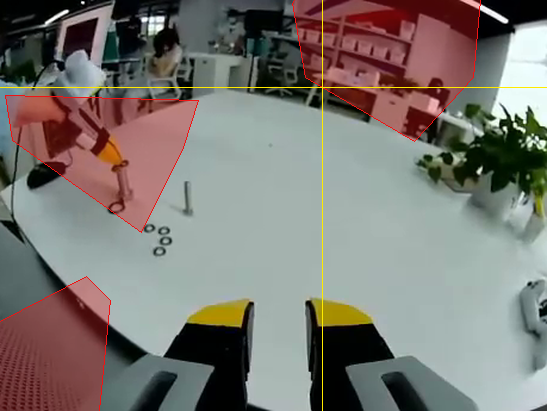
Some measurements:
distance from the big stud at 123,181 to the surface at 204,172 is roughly 18.2 cm
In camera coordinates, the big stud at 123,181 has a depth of 38.6 cm.
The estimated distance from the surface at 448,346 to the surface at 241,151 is 60.2 cm.
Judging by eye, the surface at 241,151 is 62.6 cm from the camera.
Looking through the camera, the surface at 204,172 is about 52.2 cm away.
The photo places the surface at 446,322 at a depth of 28.2 cm.
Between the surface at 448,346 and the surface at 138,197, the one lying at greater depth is the surface at 138,197.
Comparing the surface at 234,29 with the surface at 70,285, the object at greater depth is the surface at 234,29.
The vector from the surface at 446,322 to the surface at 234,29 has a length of 574.2 cm.
